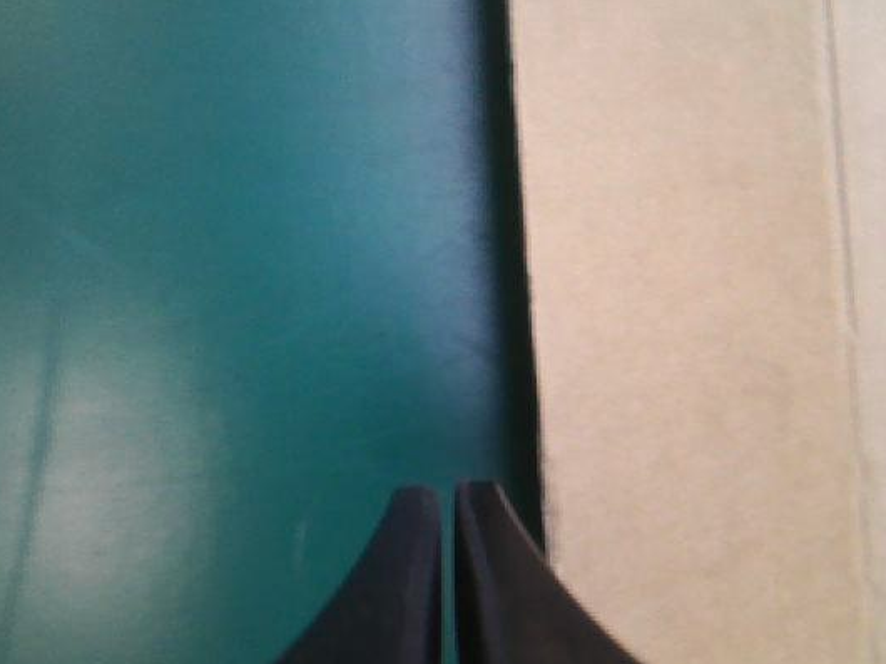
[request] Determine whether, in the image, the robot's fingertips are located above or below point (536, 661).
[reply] Above
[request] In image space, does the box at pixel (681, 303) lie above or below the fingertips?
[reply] Above
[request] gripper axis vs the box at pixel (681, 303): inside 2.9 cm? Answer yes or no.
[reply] No
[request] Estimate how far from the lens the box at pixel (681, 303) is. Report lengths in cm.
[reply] 22.4
